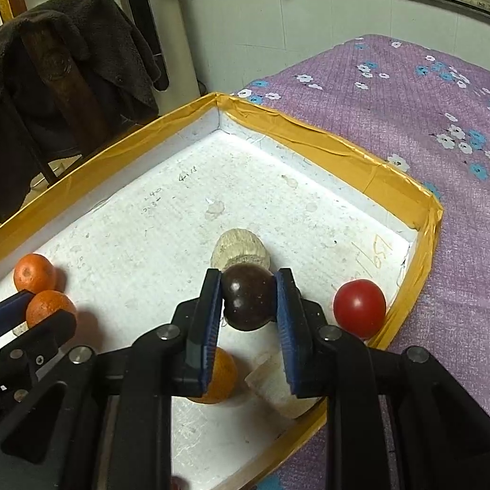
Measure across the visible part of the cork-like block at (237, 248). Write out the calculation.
Physical size: about 2.8 cm
Edges: (213, 249), (266, 248)
Size in pixels = sqrt((266 - 213)^2 + (249 - 248)^2) = 53 px
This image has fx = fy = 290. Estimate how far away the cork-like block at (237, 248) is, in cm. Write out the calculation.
Distance from the camera = focal length * physical size / size in pixels = 290 * 2.8 / 53 = 15.3 cm
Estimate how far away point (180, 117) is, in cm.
23.8
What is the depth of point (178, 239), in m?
0.193
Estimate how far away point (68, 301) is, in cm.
14.2
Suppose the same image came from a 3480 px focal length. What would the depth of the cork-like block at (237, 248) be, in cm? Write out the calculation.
Distance from the camera = focal length * physical size / size in pixels = 3480 * 2.8 / 53 = 183.8 cm
